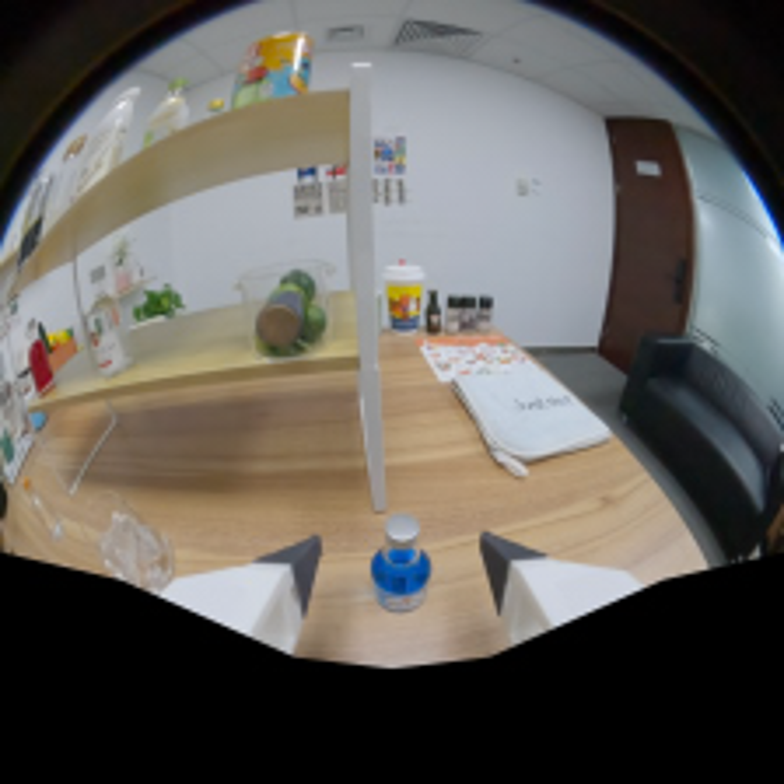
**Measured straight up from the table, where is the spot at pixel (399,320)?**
Approximately 3.8cm.

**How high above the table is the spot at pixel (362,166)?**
Approximately 27.4cm.

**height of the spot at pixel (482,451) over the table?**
Approximately 0.0cm.

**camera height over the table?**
Approximately 23.8cm.

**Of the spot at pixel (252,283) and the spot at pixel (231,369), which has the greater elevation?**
The spot at pixel (252,283).

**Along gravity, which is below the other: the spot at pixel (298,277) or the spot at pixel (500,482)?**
The spot at pixel (500,482).

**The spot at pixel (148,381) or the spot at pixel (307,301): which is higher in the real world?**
The spot at pixel (307,301).

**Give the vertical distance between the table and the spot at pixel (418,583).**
Approximately 5.1cm.

